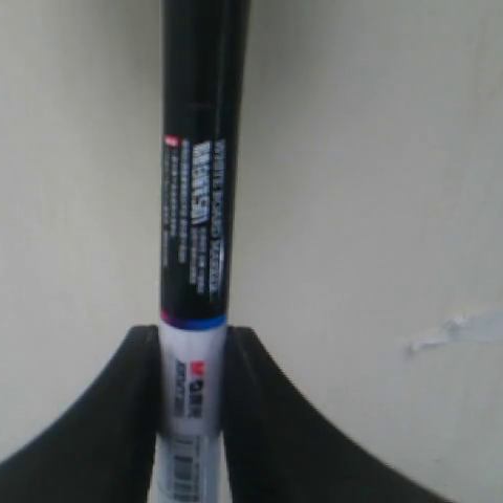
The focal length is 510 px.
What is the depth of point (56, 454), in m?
0.068
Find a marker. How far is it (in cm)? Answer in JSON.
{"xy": [203, 30], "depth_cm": 8.2}
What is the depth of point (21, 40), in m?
0.139
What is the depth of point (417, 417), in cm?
22.8
